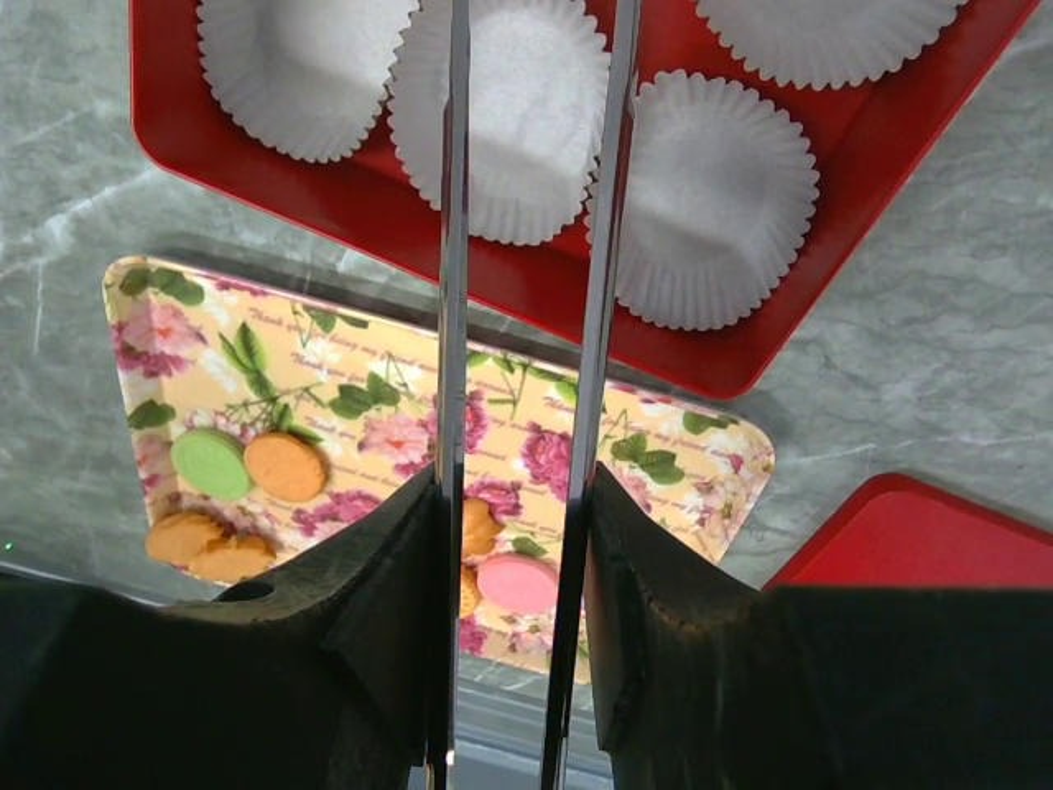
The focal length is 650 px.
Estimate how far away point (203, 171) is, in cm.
19.1
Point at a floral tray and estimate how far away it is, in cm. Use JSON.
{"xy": [239, 357], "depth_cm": 30.0}
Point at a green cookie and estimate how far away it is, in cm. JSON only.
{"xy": [206, 456], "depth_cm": 33.0}
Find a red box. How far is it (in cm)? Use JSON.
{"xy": [872, 132], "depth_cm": 18.6}
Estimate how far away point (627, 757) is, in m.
0.072
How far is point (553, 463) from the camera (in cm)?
30.5
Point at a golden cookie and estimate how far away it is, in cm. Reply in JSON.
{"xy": [287, 468], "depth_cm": 32.4}
